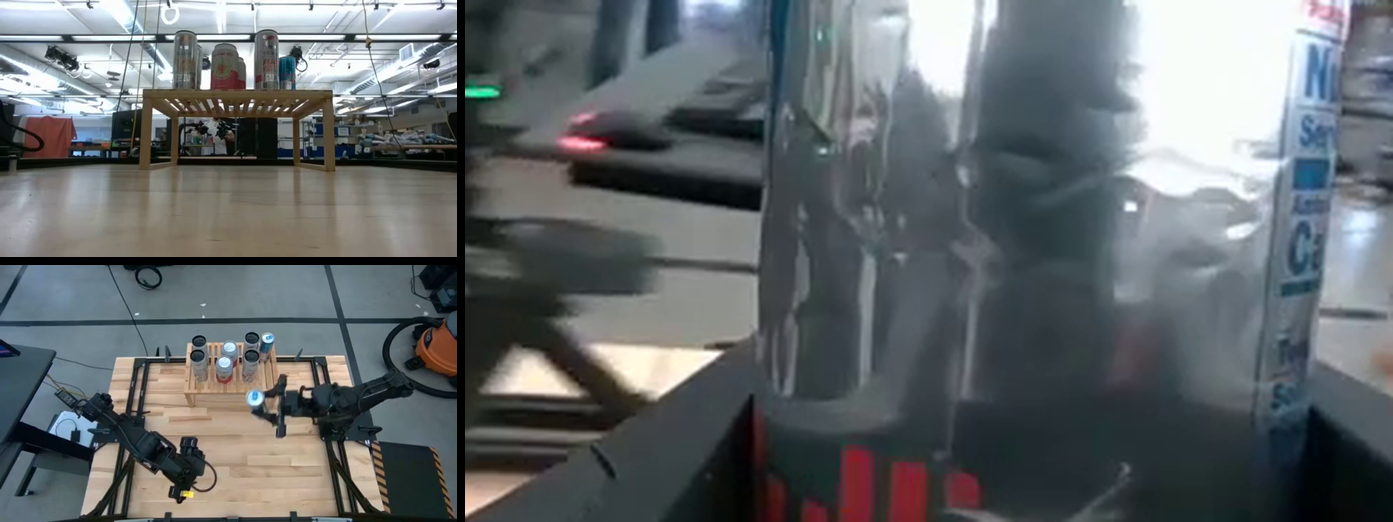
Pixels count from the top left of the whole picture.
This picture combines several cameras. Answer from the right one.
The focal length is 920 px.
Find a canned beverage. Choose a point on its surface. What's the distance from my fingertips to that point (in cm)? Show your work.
Where the fingertips would meet: pixel (1012, 361), depth ≈ 10.9 cm
Canned beverage: pixel (1035, 230), depth ≈ 6.7 cm
Forward = object depth − fingertip depth = 6.7 − 10.9 = -4.2 cm
Right of the fingertips ≈ -0.2 cm
Down from the fingertips ≈ -1.7 cm
Distance = √(forward² + right² + down²) = √((-4.2)² + (-0.2)² + (-1.7)²) = 4.5 cm
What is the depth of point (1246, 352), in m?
0.070
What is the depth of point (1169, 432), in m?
0.068
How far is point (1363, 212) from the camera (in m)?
4.158
